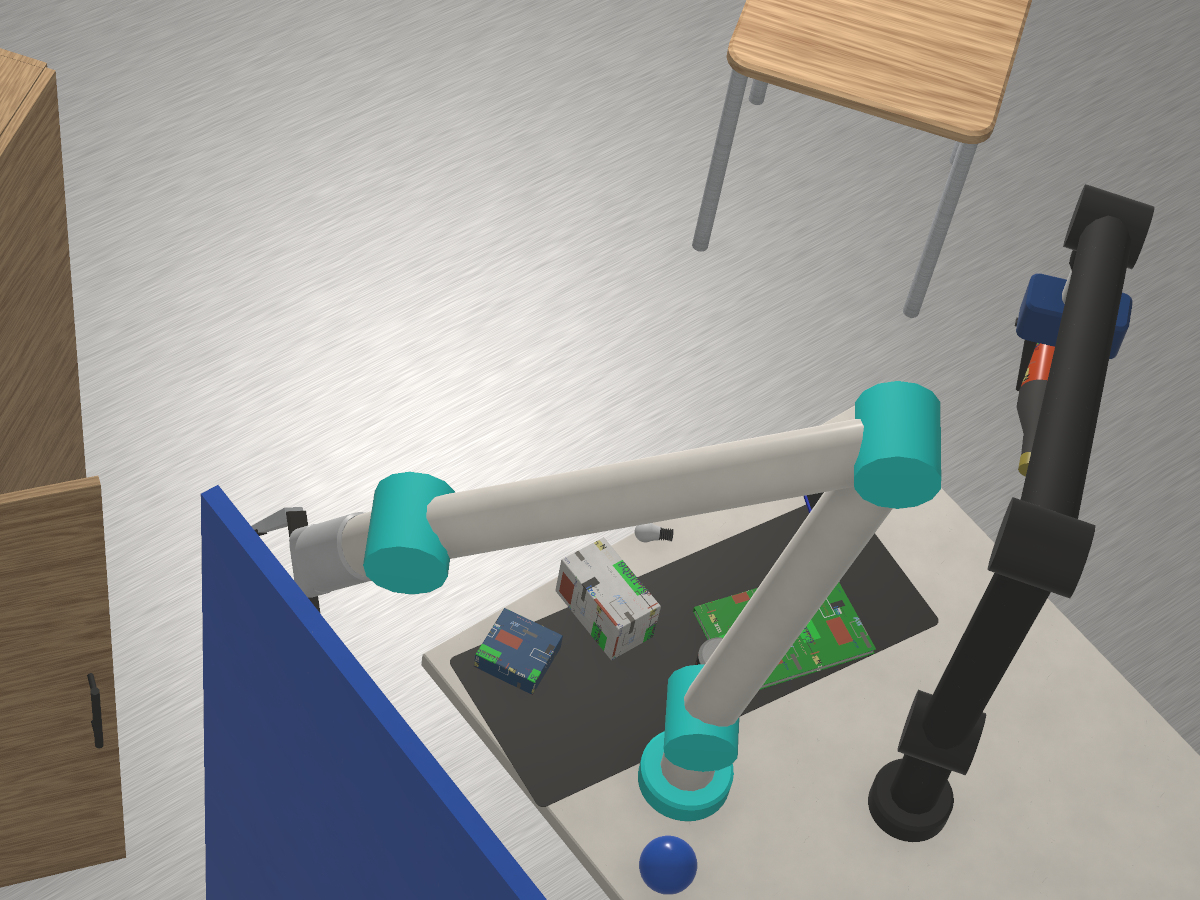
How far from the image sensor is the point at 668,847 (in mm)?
2831

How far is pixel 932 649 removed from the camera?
122.58 inches

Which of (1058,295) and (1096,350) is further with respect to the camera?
(1058,295)

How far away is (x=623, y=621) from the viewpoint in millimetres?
2997

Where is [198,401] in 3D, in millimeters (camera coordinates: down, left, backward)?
(-78, 642, -4003)

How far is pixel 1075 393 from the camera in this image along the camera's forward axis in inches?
98.71

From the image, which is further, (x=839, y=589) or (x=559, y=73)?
(x=559, y=73)

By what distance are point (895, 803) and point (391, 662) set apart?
1059 millimetres

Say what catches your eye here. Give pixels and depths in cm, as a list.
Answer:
- ball [668, 865]: 282.2 cm
- bulb [653, 533]: 314.0 cm

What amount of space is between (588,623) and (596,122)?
5.339 feet

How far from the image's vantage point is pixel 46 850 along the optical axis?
3424 mm

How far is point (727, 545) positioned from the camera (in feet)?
10.394

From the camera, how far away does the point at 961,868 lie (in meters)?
2.936

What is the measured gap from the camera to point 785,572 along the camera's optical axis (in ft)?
8.428

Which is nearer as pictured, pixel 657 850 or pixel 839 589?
pixel 657 850

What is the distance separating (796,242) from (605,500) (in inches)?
78.79

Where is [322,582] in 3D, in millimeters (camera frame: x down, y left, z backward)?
(136, 284, -2563)

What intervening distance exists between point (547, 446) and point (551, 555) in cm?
21.1
